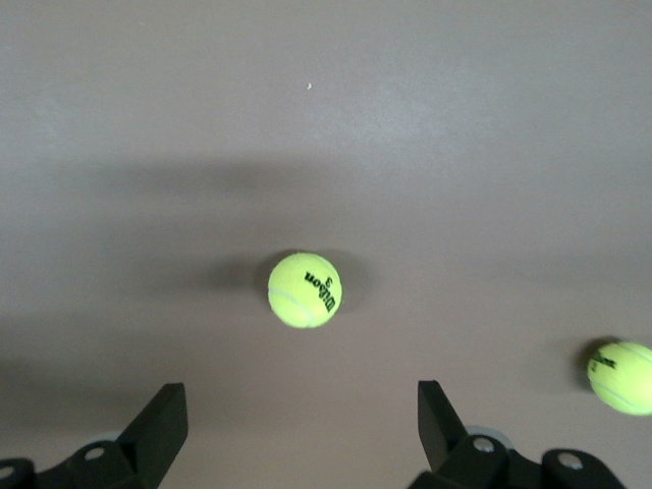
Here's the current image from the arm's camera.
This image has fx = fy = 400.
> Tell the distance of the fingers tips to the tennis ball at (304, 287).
7in.
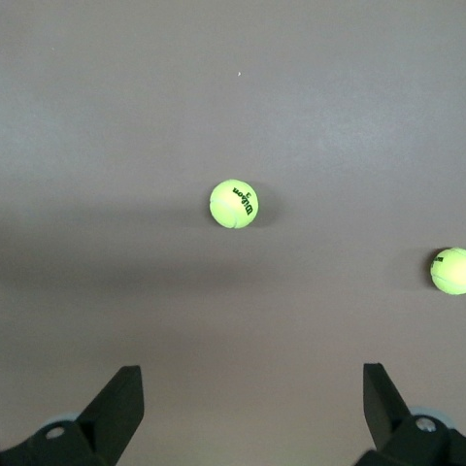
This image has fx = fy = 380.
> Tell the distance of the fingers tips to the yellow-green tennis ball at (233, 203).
14in.
